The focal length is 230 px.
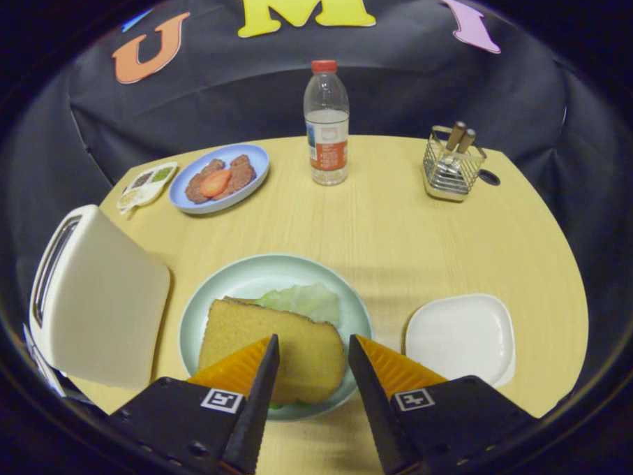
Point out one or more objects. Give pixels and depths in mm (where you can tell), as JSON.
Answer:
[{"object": "white tray", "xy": [460, 337], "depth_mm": 186}, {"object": "toaster", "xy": [95, 300]}, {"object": "green plate", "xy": [199, 307], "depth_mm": 225}]

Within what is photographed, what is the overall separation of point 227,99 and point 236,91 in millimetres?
40

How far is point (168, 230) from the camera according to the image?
1.104 feet

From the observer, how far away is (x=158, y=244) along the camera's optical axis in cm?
31.7

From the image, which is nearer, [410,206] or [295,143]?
[410,206]

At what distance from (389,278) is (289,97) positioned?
57.3cm

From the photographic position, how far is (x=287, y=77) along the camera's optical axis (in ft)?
1.45

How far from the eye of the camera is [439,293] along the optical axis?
229 millimetres

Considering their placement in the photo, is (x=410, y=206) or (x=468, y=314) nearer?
(x=468, y=314)

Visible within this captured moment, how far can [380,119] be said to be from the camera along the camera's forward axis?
0.54m

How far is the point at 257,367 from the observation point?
96 mm

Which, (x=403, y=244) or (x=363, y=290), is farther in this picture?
(x=403, y=244)

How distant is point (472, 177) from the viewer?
279 mm

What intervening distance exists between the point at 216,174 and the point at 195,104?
1.254 feet

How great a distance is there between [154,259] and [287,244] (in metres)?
0.18

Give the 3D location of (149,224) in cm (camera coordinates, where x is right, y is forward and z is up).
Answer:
(-32.8, 35.2, 3.1)

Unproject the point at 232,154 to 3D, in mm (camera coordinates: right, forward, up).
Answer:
(-184, 434, 207)

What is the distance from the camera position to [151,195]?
383mm
